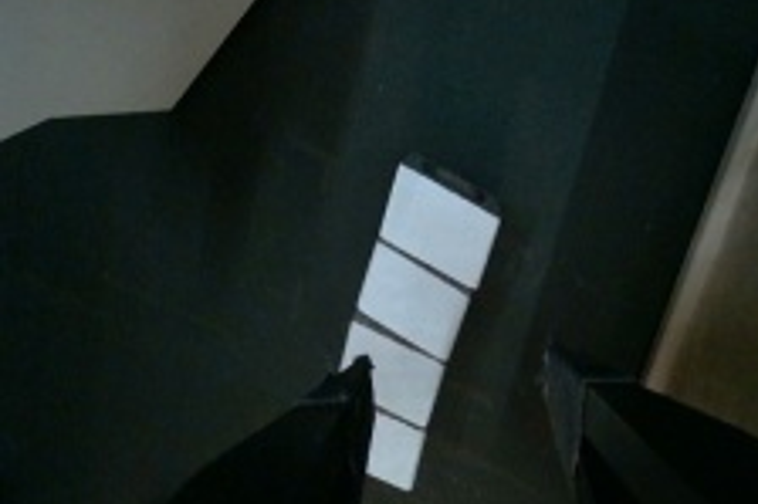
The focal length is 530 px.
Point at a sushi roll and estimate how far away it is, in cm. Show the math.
Pixel: (424, 306)
Edges: (361, 307), (454, 338)
Apparent span = sqrt((454 - 361)^2 + (338 - 307)^2) = 98 px
Actual span ≈ 3.5 cm
Distance = focal length * actual span / apparent span = 530 * 3.5 / 98 = 18.9 cm
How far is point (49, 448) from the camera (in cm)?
27.1
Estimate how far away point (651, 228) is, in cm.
21.5
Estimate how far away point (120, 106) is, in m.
0.185
